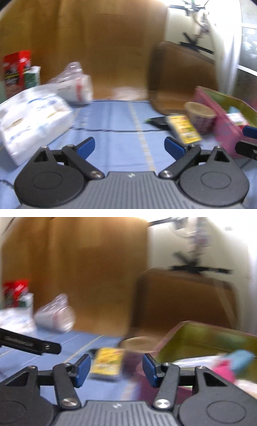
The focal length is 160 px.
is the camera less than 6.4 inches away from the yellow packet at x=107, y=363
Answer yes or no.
No
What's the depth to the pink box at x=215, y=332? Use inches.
16.0
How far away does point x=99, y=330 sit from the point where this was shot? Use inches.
23.7
